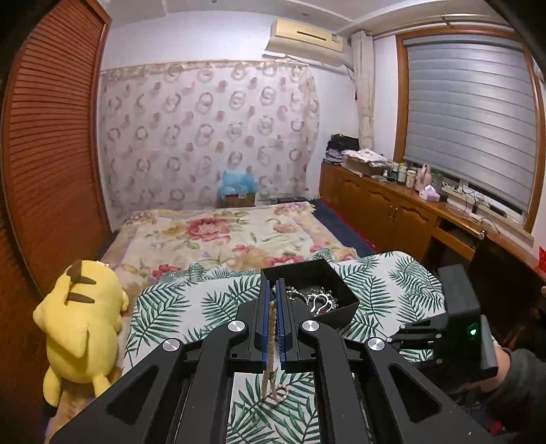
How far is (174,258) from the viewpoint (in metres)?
0.908

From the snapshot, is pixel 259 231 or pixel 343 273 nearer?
pixel 343 273

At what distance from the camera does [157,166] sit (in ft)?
5.737

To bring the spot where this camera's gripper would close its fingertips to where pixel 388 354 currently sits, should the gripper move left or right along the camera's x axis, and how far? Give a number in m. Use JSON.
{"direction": "right", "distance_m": 0.041}

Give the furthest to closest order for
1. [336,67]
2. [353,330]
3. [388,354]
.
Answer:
[336,67] → [353,330] → [388,354]

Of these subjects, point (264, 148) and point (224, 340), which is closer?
point (224, 340)

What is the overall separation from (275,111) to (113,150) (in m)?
1.679

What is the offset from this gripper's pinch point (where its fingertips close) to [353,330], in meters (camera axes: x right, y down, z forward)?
(0.136, 0.129, 0.178)

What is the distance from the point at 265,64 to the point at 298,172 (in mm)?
1262

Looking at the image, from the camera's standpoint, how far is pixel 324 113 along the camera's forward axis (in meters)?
2.045

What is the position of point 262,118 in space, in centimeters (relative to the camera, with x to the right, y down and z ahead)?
(-10.2, -114.8, 189.9)

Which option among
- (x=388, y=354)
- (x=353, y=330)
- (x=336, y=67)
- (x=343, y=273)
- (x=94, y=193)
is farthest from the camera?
(x=336, y=67)

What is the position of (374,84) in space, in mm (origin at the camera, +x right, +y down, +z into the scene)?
(1119, -1630, 1679)

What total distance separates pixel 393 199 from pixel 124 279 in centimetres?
176.2

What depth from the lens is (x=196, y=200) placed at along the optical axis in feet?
6.718

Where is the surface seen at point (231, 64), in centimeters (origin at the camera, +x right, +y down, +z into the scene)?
(-40.1, -164.1, 153.2)

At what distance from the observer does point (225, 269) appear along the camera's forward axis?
81.2 cm

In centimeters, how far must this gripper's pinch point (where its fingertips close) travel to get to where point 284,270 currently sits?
25.0

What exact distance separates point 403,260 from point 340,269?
0.210 meters

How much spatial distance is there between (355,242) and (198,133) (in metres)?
1.676

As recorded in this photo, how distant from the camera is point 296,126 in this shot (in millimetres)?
2007

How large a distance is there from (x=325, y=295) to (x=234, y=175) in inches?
74.98

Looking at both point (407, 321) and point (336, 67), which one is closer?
point (407, 321)

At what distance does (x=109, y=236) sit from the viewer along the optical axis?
1.000 meters

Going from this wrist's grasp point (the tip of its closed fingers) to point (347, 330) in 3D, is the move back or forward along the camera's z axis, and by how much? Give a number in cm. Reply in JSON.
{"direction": "forward", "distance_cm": 17.9}

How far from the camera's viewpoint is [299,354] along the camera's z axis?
0.217 feet

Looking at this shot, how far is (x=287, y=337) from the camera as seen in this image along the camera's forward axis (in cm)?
7.4
